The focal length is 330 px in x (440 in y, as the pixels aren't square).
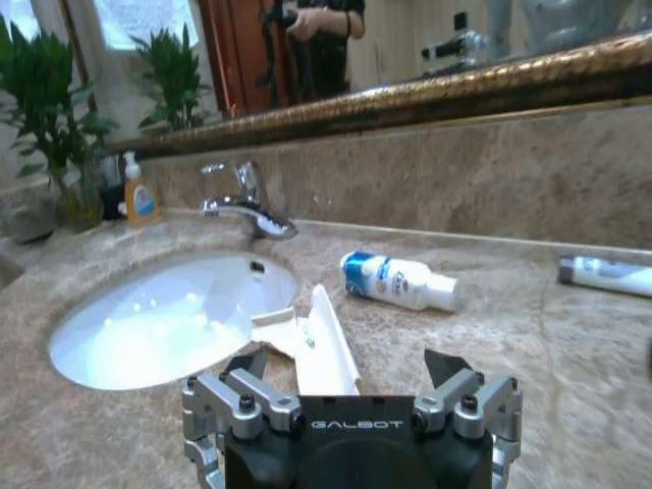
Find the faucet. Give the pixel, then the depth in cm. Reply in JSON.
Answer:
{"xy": [245, 204], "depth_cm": 63.5}

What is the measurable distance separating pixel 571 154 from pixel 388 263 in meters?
0.24

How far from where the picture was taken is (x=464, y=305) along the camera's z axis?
36.0 cm

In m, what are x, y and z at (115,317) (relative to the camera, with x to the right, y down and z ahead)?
(-0.357, 0.083, 0.556)

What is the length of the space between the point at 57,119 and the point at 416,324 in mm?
1182

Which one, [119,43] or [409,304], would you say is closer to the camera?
[409,304]

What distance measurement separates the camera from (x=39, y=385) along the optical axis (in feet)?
1.24

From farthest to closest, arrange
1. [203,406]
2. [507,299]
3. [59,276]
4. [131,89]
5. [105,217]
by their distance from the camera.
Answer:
[131,89]
[105,217]
[59,276]
[507,299]
[203,406]

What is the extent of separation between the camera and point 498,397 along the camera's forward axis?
138mm

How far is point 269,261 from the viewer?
0.61 metres

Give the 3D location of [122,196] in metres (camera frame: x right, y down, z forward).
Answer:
(-0.674, -0.137, 1.089)

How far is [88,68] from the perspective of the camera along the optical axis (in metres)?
1.23

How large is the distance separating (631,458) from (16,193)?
1.44 metres

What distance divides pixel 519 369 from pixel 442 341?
0.07 m

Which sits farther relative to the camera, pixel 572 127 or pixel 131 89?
pixel 131 89

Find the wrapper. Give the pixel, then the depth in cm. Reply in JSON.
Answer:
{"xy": [321, 347], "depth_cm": 32.6}

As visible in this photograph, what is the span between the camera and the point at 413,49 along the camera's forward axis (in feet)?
7.78

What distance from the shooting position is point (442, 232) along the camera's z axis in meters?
0.52

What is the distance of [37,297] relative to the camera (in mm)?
601

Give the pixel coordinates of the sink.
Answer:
[164,321]
